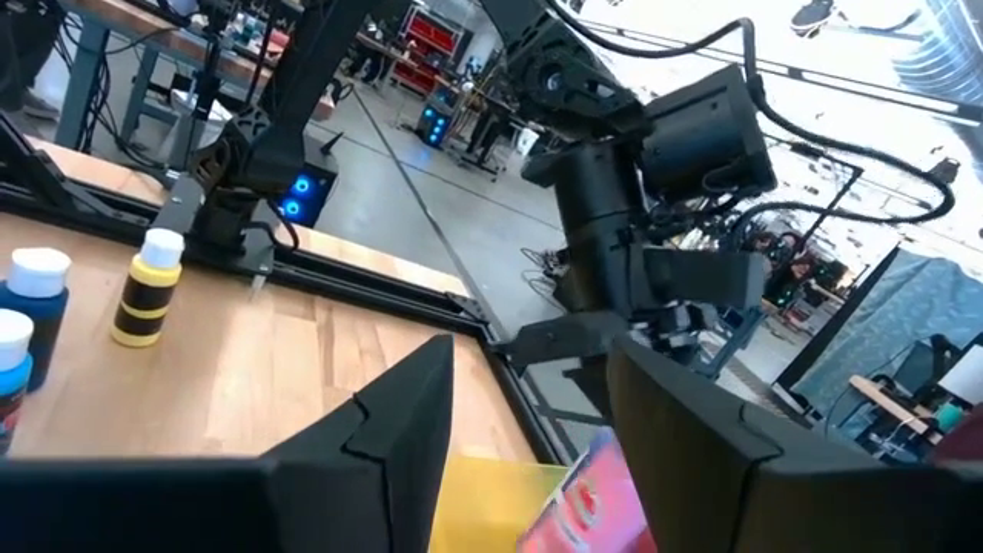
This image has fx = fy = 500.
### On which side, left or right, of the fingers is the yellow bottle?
Left

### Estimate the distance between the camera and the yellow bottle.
38.6 cm

